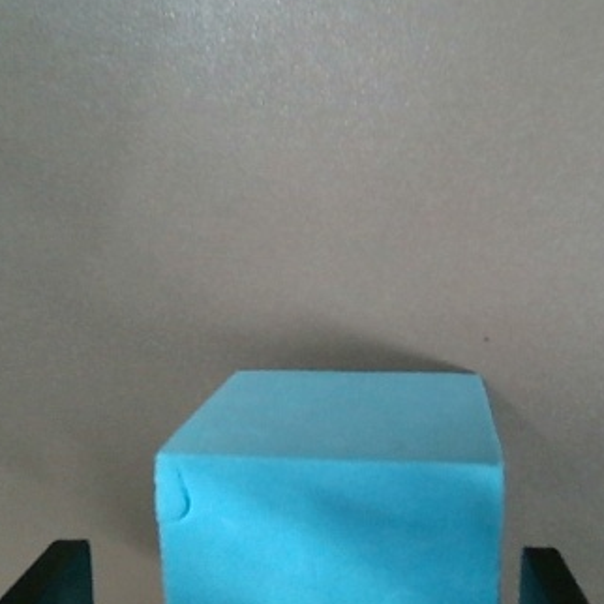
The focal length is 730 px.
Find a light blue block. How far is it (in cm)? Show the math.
Location: (329, 501)
Edges: (164, 560), (498, 560)
Size in the image = 498 - 164 = 334 px
True size: about 6.0 cm
Depth = focal length * true size / size in the image = 730 * 6.0 / 334 = 13.1 cm
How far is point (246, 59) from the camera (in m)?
0.17
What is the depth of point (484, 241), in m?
0.18
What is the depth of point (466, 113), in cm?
17.2
